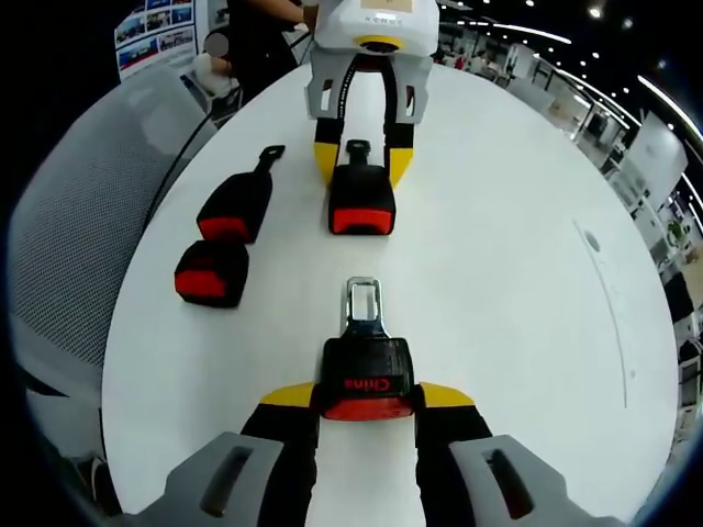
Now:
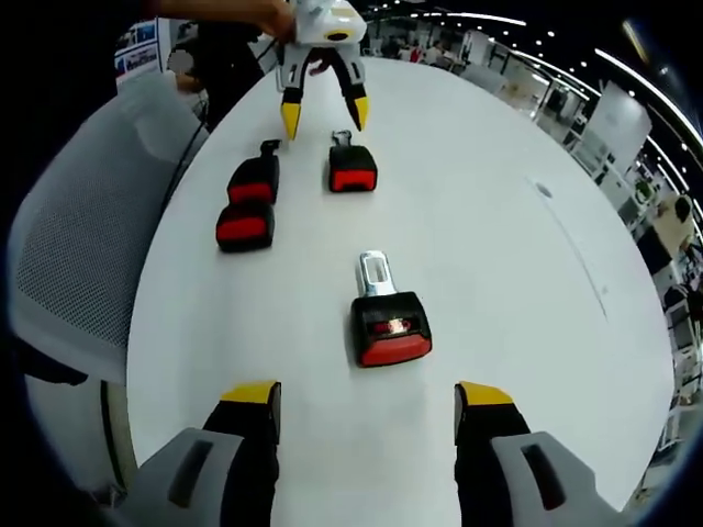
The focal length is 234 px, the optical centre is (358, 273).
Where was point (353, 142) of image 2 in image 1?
[370, 160]
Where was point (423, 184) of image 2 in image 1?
[456, 231]
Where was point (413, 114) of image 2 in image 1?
[454, 129]
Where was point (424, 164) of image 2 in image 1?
[461, 199]
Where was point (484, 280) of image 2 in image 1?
[509, 384]
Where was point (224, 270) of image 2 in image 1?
[184, 323]
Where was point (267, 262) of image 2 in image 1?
[232, 329]
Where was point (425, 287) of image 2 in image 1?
hidden
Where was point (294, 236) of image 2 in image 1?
[270, 297]
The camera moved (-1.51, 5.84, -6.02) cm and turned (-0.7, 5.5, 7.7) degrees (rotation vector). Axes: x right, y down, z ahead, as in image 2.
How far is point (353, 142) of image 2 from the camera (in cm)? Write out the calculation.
Same point in image 1: (370, 160)
Lens distortion: too large to triangulate
Depth ~ 31.0 cm
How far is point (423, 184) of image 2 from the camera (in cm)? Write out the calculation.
Same point in image 1: (456, 231)
Lens distortion: too large to triangulate
Depth ~ 26.7 cm
